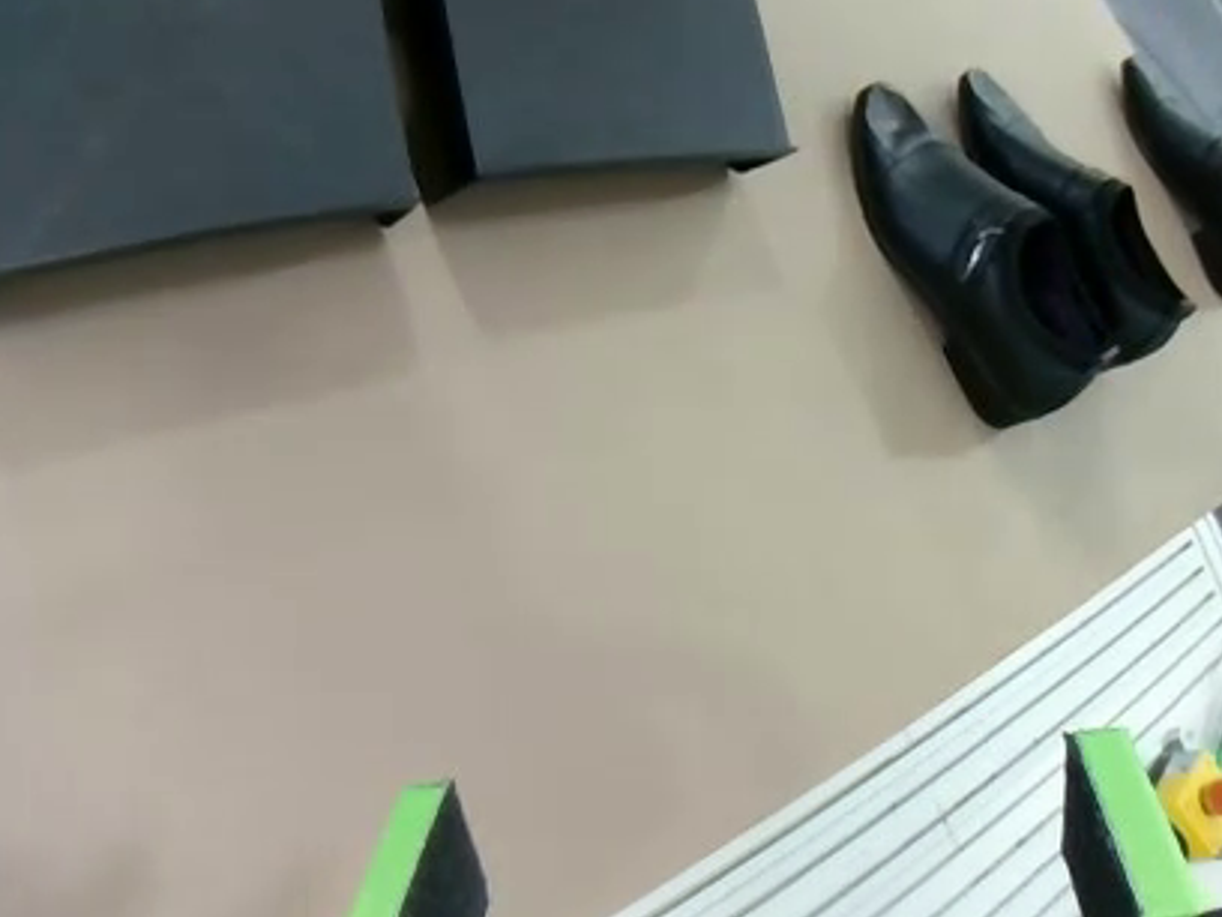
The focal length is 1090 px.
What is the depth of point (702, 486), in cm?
60.3
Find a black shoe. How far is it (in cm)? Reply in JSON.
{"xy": [983, 259], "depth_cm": 69.7}
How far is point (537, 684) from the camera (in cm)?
51.4
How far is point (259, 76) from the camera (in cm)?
43.8
